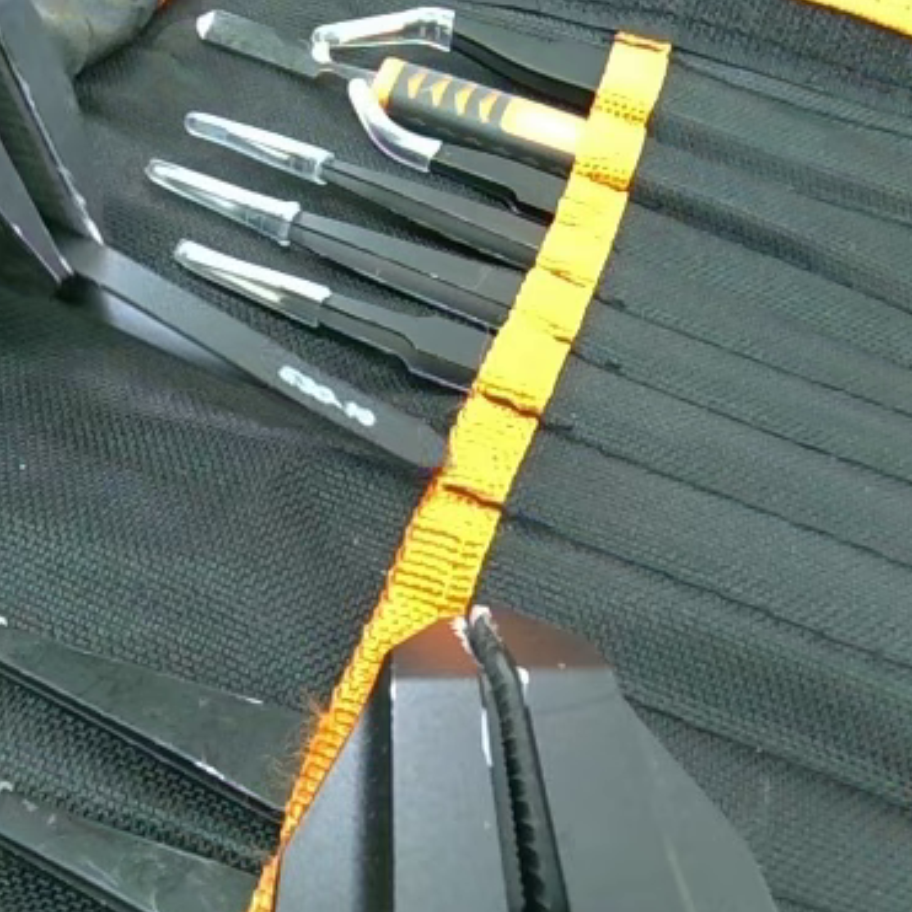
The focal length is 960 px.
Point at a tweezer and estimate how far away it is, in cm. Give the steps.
Location: (468, 288)
Edge pixels: (155, 183), (512, 302)
Apparent size = √((512 − 155)² + (302 − 183)²) = 376 px
True size ≈ 5.9 cm
Distance from the camera = focal length × true size ÷ apparent size = 960 × 5.9 ÷ 376 = 15.1 cm
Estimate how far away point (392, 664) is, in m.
0.082
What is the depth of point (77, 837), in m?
0.094
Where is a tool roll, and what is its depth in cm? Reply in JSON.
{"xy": [731, 438], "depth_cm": 13.4}
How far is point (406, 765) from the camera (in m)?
0.066
